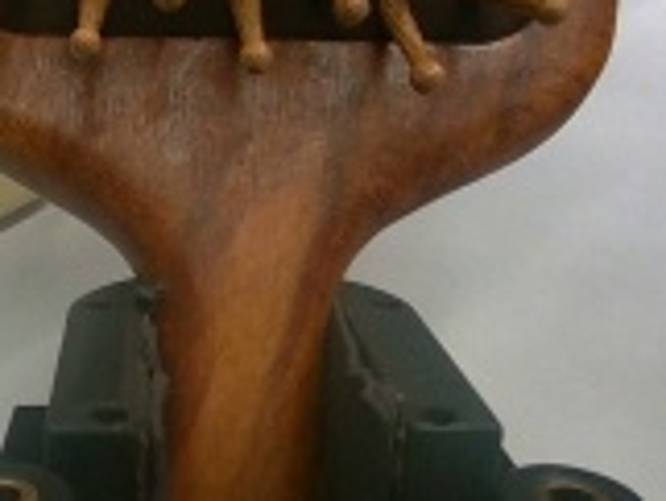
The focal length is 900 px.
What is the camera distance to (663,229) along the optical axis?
0.307 metres

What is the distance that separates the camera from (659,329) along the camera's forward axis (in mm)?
269

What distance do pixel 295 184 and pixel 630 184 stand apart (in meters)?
0.260

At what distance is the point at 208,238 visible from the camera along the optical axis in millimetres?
82

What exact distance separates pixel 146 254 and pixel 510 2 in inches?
1.54

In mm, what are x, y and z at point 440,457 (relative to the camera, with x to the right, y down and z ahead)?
(8, 16, 71)

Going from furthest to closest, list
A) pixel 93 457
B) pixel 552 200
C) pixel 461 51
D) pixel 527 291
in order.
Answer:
pixel 552 200 > pixel 527 291 > pixel 461 51 > pixel 93 457

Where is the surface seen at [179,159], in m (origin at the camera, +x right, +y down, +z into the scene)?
(-0.014, -0.008, 0.081)

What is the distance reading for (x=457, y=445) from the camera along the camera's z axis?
2.82 inches

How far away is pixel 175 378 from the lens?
82mm

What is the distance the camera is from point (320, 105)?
0.084 m

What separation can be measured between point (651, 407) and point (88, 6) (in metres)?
0.205

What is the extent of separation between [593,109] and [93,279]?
0.663ft

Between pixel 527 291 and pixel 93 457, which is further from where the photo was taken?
pixel 527 291

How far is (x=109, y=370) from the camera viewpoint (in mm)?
75

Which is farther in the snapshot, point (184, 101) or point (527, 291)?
point (527, 291)

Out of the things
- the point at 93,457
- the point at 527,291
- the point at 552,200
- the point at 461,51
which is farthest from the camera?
the point at 552,200

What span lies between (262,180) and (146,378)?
0.021 m

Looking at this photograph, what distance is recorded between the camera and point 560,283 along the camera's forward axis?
280mm

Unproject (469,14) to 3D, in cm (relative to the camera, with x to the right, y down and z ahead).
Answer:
(1.2, -2.1, 8.8)

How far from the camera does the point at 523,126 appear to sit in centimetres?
9.2

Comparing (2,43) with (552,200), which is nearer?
(2,43)

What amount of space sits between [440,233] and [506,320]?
0.130 ft
